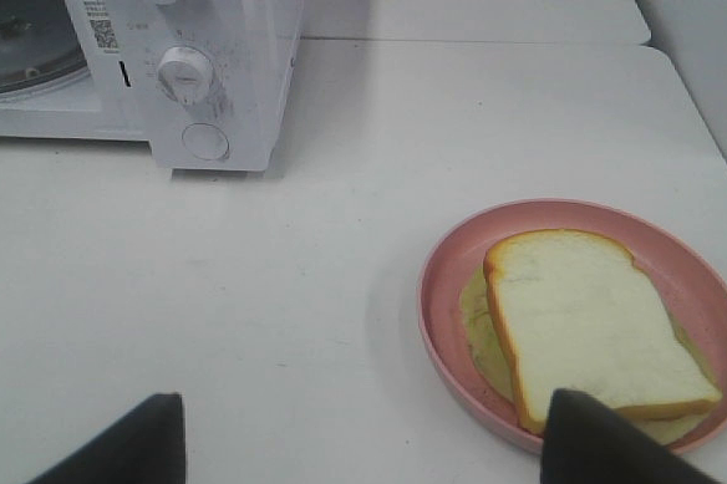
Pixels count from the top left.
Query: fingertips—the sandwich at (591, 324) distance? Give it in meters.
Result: 0.288 meters.
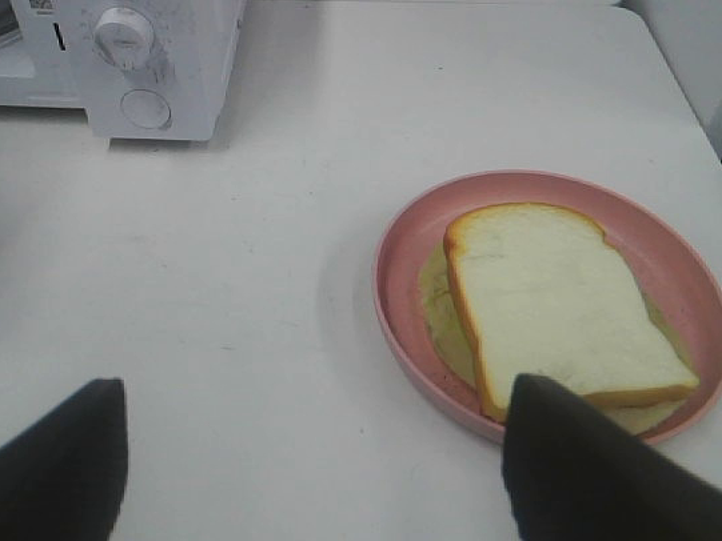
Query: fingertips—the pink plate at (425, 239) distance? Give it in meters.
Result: 0.348 meters.
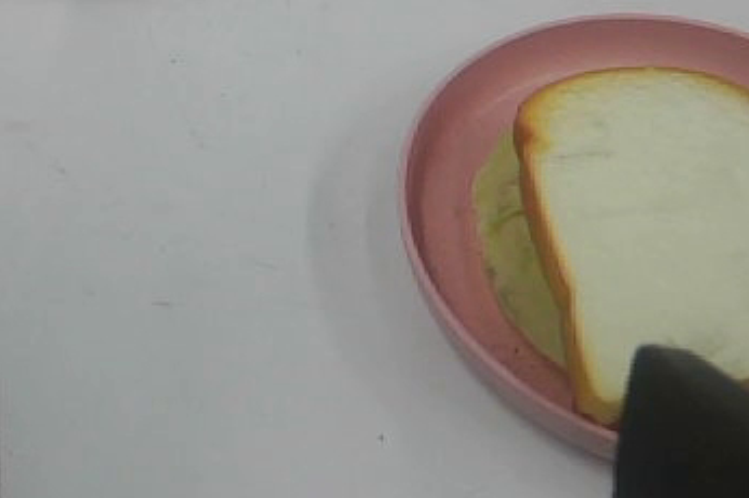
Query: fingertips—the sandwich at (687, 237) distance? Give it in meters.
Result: 0.284 meters.
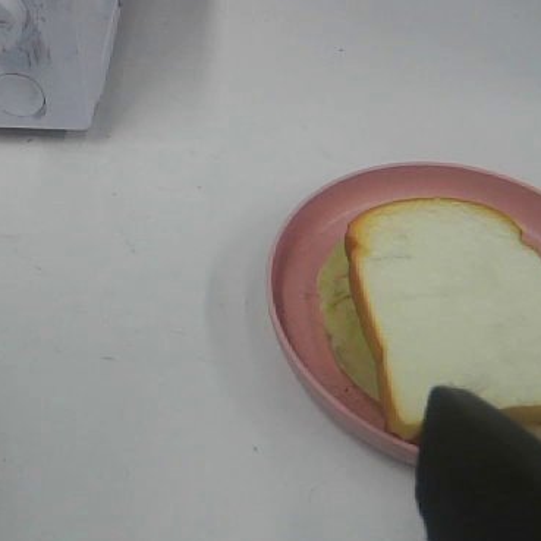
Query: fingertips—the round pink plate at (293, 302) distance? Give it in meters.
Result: 0.311 meters.
